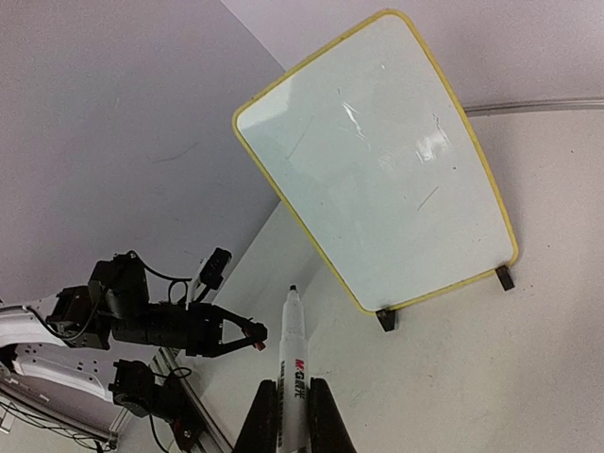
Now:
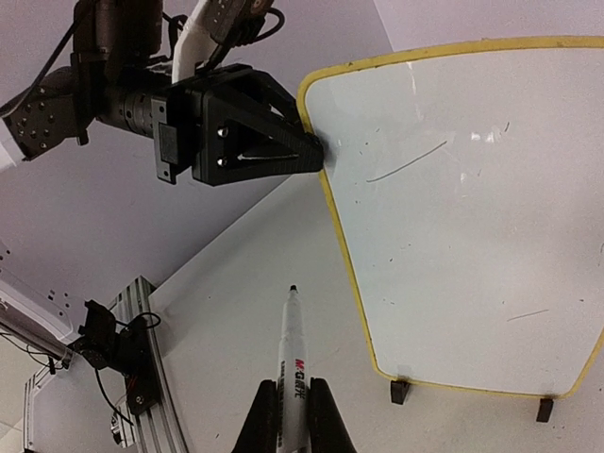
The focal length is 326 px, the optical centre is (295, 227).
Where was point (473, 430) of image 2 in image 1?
[458, 321]
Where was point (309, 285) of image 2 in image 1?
[299, 288]
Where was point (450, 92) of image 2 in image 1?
[304, 90]
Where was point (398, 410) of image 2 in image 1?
[394, 336]
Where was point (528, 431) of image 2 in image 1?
[503, 302]
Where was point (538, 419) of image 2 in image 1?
[505, 288]
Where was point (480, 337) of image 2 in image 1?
[411, 235]
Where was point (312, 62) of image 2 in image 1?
hidden
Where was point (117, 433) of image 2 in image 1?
out of view
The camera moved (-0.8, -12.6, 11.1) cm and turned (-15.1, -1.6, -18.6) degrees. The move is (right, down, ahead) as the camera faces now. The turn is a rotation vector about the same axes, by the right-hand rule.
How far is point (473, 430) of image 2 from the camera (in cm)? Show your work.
Match in image 1: (458, 321)
Lens distortion: too large to triangulate
Depth ≈ 24.9 cm
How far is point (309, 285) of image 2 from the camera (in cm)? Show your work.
Match in image 1: (299, 288)
Lens distortion: small
With the camera's turn undone = (299, 288) rotated by (15.1, 1.6, 18.6) degrees = (302, 202)
Parallax in y = 202 - 285 = -83 px
Pixels from centre = 202 - 227 = -25 px
Depth = (focal length * move down - pixels from centre * move ahead) / parallax = (326 * (-12.6) - (-25) * 11.1) / (-83) = (-4107.6 - (-277.5)) / (-83) = -3830.1 / (-83) = 46.1 cm
